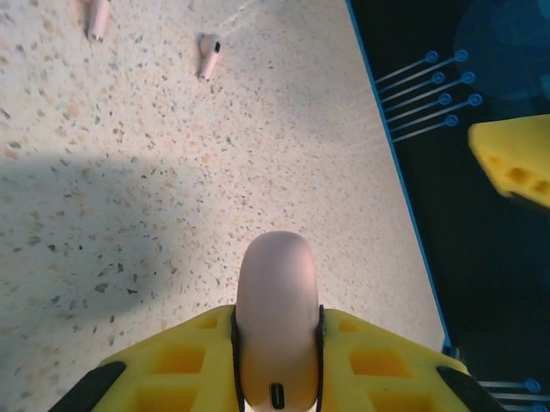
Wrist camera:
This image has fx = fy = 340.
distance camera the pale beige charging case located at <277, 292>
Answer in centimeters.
7.8 centimeters
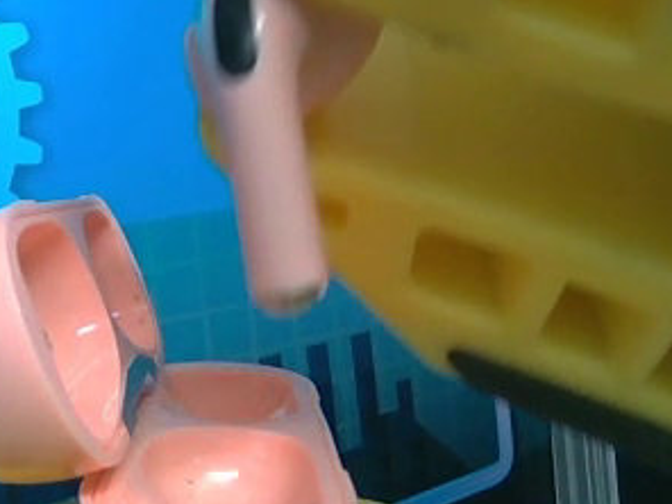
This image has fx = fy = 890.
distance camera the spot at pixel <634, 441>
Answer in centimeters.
9.1 centimeters
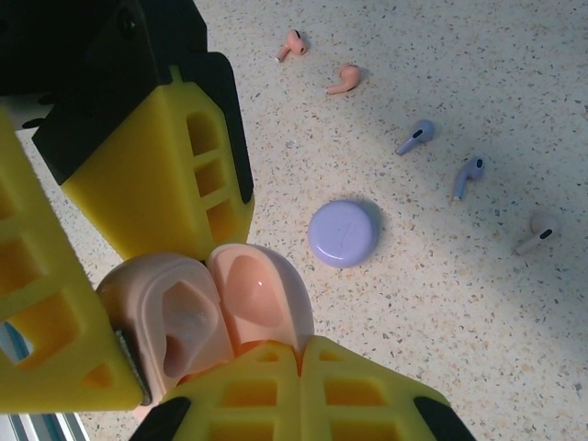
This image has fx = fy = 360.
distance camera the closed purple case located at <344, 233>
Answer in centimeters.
25.0 centimeters
